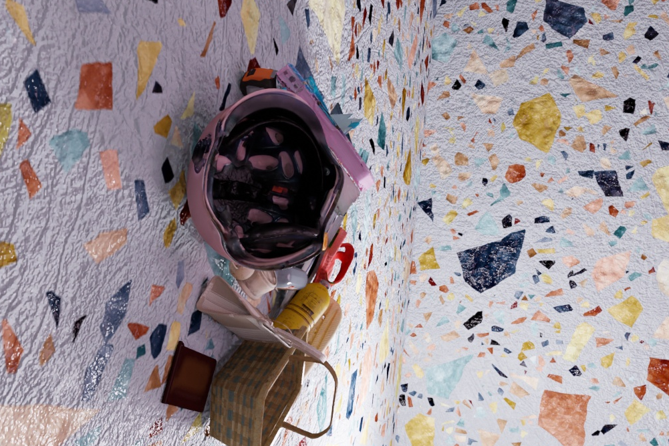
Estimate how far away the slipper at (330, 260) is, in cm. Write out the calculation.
Edge pixels: (341, 228), (315, 282)
Real span across the line of sight ≈ 13.1 cm
Span in pixels = √((341 - 315)² + (282 - 228)²) = 60 px
Focal length ≈ 610 px
Depth = focal length · real span / span in pixels = 610 · 13.1 / 60 = 133.2 cm
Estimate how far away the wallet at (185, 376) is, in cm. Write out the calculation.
Edge pixels: (197, 351), (181, 408)
Real span across the line of sight ≈ 9.0 cm
Span in pixels = √((197 - 181)² + (408 - 351)²) = 59 px
Depth = focal length · real span / span in pixels = 610 · 9.0 / 59 = 93.1 cm
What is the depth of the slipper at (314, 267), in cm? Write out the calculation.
Edge pixels: (345, 226), (274, 298)
Real span across the line of sight ≈ 21.9 cm
Span in pixels = √((345 - 274)² + (298 - 226)²) = 101 px
Depth = focal length · real span / span in pixels = 610 · 21.9 / 101 = 132.3 cm
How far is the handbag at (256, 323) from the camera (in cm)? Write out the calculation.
Edge pixels: (210, 279), (322, 362)
Real span across the line of sight ≈ 22.5 cm
Span in pixels = √((322 - 210)² + (362 - 279)²) = 139 px
Depth = focal length · real span / span in pixels = 610 · 22.5 / 139 = 98.7 cm
